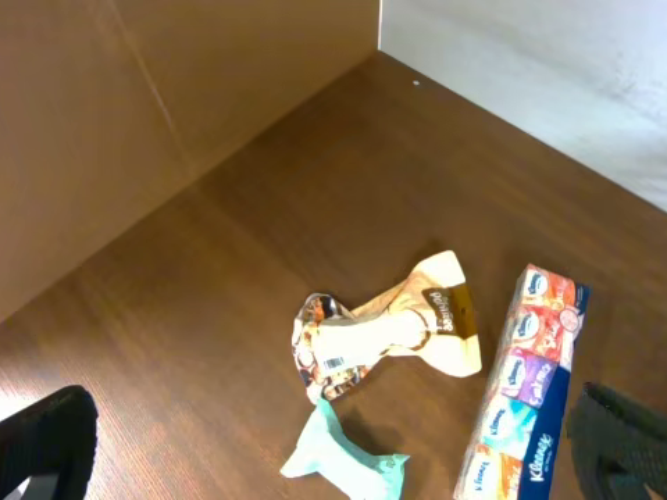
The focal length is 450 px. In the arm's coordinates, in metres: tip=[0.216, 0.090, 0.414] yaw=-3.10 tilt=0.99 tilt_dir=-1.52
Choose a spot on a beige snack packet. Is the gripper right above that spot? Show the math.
Beige snack packet: at (414, 321)
Where the gripper would land: (355, 496)
Offset right in the picture ≈ 0.068 m
Offset up in the picture ≈ 0.176 m
Picture right, in the arm's axes = (cos(yaw), sin(yaw)) = (cos(-3.10), sin(-3.10)) = (-0.999, -0.042)
Picture up, in the arm's axes = (-sin(yaw), cos(yaw)) = (0.042, -0.999)
Move = offset right × picture right + offset up × picture up = 0.068 × (-0.999, -0.042) + 0.176 × (0.042, -0.999) = (-0.061, -0.179) m
Goal = tip + move = (0.216, 0.090) + (-0.061, -0.179) = (0.155, -0.089) m
Length of the move = √((-0.061)² + (-0.179)²) = 0.189 m
Lined up (within 0.02 m)? 0.189 ≥ 0.02, so no
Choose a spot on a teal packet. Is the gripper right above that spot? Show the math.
Teal packet: at (366, 474)
Where the gripper would land: (355, 496)
Offset right in the picture ≈ 0.011 m
Offset up in the picture ≈ 0.017 m
Picture right, in the arm's axes = (cos(yaw), sin(yaw)) = (cos(-3.10), sin(-3.10)) = (-0.999, -0.042)
Picture up, in the arm's axes = (-sin(yaw), cos(yaw)) = (0.042, -0.999)
Move = offset right × picture right + offset up × picture up = 0.011 × (-0.999, -0.042) + 0.017 × (0.042, -0.999) = (-0.010, -0.017) m
Goal = tip + move = (0.216, 0.090) + (-0.010, -0.017) = (0.206, 0.073) m
Length of the move = √((-0.010)² + (-0.017)²) = 0.01972 m
Lined up (within 0.02 m)? 0.01972 < 0.02, so yes
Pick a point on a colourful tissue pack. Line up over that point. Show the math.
Colourful tissue pack: at (513, 445)
Where the gripper would land: (355, 496)
Offset right in the picture ≈ 0.153 m
Offset up in the picture ≈ 0.042 m
Picture right, in the arm's axes = (cos(yaw), sin(yaw)) = (cos(-3.10), sin(-3.10)) = (-0.999, -0.042)
Picture up, in the arm's axes = (-sin(yaw), cos(yaw)) = (0.042, -0.999)
Move = offset right × picture right + offset up × picture up = 0.153 × (-0.999, -0.042) + 0.042 × (0.042, -0.999) = (-0.151, -0.048) m
Goal = tip + move = (0.216, 0.090) + (-0.151, -0.048) = (0.065, 0.042) m
Length of the move = √((-0.151)² + (-0.048)²) = 0.158 m
Lined up already (within 0.02 m)? 0.158 ≥ 0.02, so no
